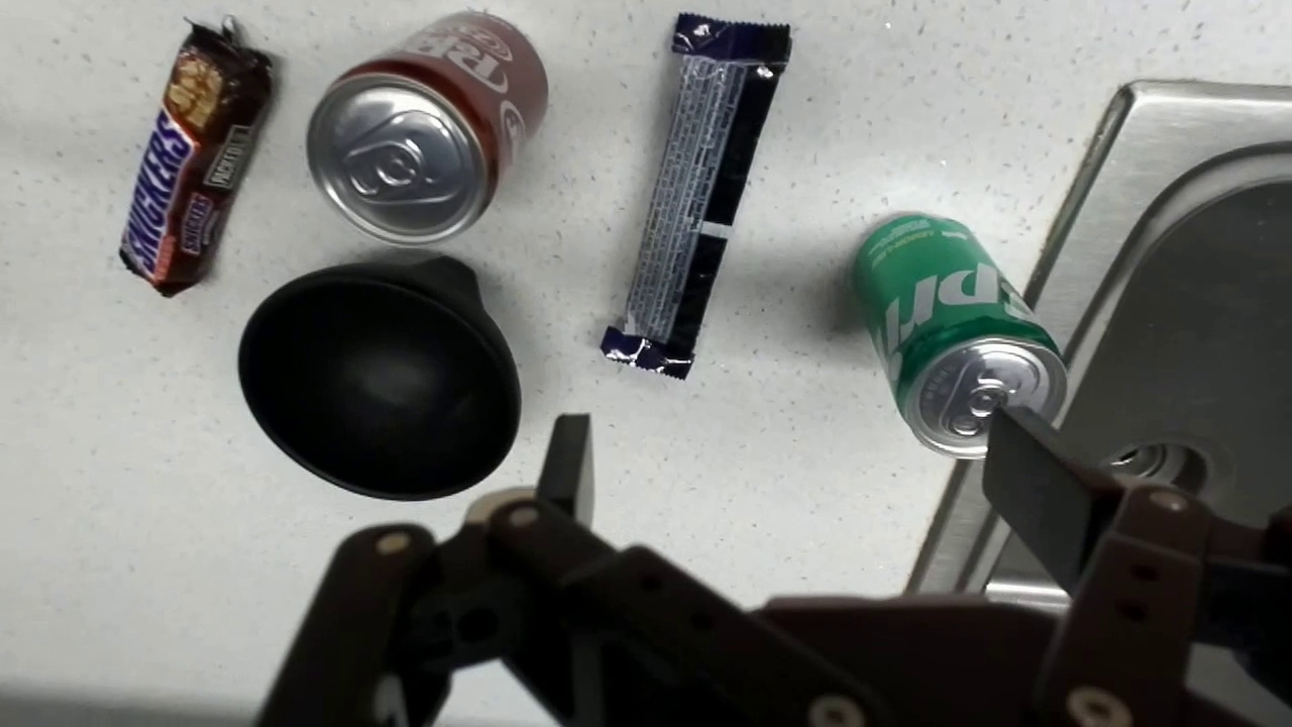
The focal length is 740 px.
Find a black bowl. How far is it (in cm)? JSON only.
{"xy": [379, 390], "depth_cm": 35.8}
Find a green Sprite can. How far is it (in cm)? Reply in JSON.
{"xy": [924, 283], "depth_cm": 27.7}
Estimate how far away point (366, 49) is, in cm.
30.6
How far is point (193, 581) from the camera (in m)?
0.485
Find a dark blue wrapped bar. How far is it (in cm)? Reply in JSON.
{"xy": [696, 202], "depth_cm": 31.1}
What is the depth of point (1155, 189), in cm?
31.4
